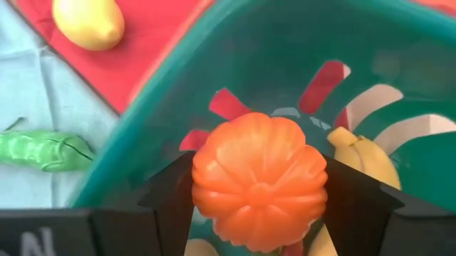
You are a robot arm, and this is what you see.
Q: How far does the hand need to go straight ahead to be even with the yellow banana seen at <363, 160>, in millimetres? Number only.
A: 18
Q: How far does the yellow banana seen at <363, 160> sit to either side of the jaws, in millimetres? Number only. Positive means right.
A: 64
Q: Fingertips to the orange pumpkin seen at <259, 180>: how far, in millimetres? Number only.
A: 26
